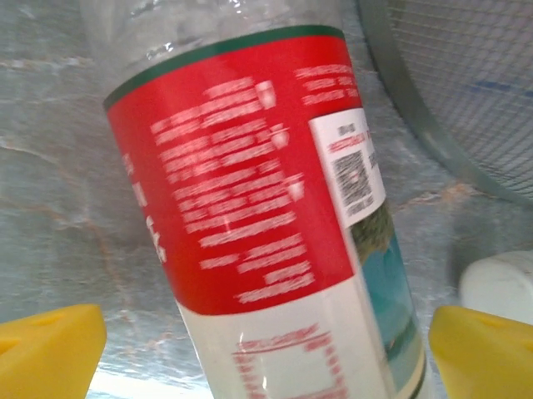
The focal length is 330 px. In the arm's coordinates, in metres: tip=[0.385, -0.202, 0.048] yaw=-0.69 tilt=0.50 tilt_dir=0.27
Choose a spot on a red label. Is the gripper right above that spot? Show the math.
Red label: at (213, 133)
Spot straight below the gripper: (266, 321)
Offset right in the image ≈ -0.017 m
Offset up in the image ≈ 0.049 m
Image right, in the arm's axes = (cos(yaw), sin(yaw)) = (cos(-0.69), sin(-0.69)) = (0.771, -0.637)
Image up, in the arm's axes = (-sin(yaw), cos(yaw)) = (0.637, 0.771)
Move = offset right × image right + offset up × image up = -0.017 × (0.771, -0.637) + 0.049 × (0.637, 0.771) = (0.018, 0.049) m
New position = tip + move = (0.385, -0.202) + (0.018, 0.049) = (0.403, -0.153) m
Distance to move = √(0.018² + 0.049²) = 0.052 m
Lined up (within 0.02 m)? 0.052 ≥ 0.02, so no
